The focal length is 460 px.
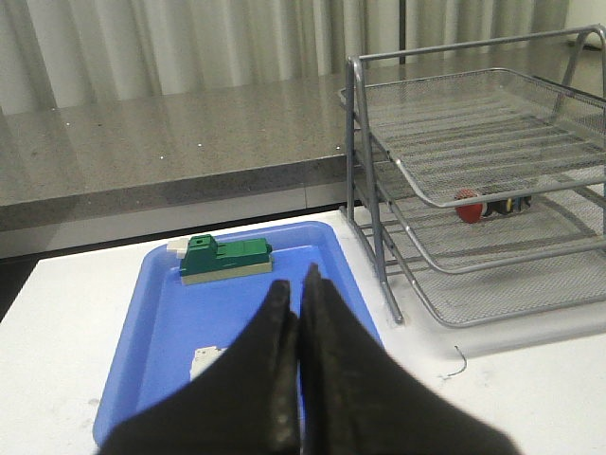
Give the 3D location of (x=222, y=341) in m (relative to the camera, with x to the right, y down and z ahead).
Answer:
(-0.088, 0.147, 0.507)

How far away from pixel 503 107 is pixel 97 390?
607 mm

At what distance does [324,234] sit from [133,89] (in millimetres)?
851

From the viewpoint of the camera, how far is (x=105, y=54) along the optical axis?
119.5 cm

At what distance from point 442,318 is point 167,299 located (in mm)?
336

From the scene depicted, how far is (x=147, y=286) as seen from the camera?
56.9 centimetres

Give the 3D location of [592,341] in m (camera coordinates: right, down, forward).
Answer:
(0.282, 0.132, 0.458)

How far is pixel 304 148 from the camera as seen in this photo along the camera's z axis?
0.767 m

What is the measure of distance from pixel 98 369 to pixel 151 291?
0.358 feet

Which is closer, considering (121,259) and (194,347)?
(194,347)

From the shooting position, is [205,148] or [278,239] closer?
[278,239]

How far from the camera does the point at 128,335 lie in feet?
1.608

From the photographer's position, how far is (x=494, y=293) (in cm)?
53.3

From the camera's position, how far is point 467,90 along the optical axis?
71.4 centimetres

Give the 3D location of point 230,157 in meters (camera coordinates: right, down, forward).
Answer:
(-0.120, -0.080, 0.761)

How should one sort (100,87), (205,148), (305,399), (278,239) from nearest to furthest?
1. (305,399)
2. (278,239)
3. (205,148)
4. (100,87)

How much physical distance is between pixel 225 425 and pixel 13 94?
4.548ft

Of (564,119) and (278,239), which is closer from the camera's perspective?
(564,119)

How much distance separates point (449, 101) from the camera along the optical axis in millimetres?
696

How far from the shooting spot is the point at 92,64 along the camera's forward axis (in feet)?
3.965

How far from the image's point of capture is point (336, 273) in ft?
1.849

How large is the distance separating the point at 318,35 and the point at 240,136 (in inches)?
22.36

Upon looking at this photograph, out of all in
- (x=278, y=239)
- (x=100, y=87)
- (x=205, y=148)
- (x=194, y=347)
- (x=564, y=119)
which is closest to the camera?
(x=194, y=347)
